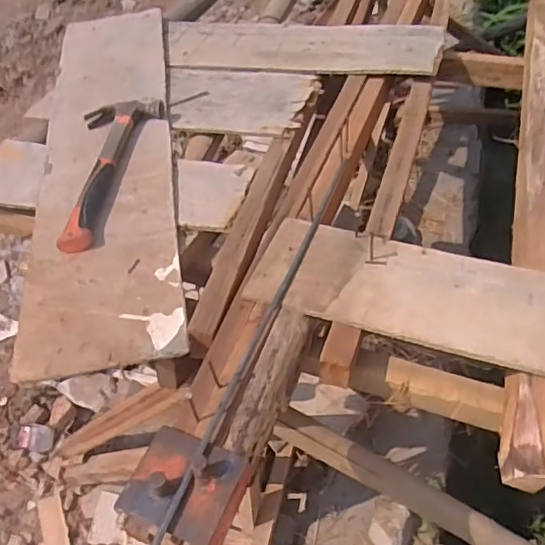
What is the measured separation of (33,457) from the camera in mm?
1599

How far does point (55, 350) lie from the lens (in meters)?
0.643

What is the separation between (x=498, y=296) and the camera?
2.121 ft

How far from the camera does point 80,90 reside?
3.547 feet

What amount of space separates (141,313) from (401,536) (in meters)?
1.023

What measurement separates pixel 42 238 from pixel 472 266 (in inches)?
23.12

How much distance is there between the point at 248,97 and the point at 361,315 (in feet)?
1.789

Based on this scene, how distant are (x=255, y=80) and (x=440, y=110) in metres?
1.866

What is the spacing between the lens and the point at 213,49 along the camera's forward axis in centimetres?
115.3

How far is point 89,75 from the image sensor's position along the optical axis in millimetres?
1111

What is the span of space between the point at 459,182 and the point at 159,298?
1952 mm

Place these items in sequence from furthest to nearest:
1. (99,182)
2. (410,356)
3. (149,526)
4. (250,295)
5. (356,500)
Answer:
(410,356) → (356,500) → (99,182) → (250,295) → (149,526)

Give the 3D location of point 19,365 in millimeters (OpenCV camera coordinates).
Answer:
(-294, 108, 638)

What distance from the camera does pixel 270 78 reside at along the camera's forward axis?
1.043 m

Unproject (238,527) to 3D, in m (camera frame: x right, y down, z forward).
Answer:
(-0.085, 0.629, 1.351)

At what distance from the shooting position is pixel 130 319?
2.178 feet

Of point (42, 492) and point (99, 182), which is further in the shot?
point (42, 492)

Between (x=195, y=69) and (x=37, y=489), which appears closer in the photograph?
(x=195, y=69)

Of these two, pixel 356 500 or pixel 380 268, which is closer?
pixel 380 268

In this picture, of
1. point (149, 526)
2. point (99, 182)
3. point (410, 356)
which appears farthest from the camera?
point (410, 356)

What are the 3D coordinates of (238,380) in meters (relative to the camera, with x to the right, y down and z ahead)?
(-0.037, 0.116, 0.592)

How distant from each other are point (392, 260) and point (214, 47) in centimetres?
70.9

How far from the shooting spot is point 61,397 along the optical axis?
169.5cm
